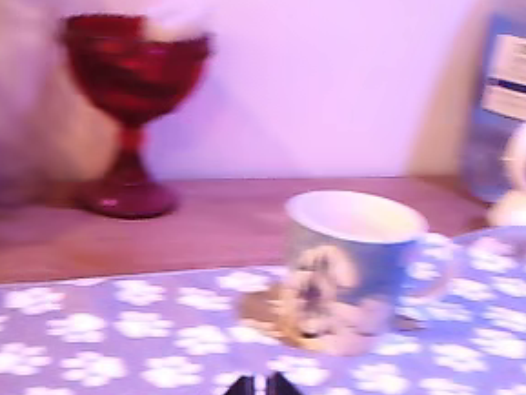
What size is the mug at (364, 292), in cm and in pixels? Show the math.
Actual size ≈ 10.5 cm
Edge pixels: (358, 353), (374, 197)
Apparent size = √((374 - 358)² + (353 - 197)²) = 157 px
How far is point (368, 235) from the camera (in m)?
0.541
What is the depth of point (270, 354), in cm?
49.0
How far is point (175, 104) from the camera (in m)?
0.671
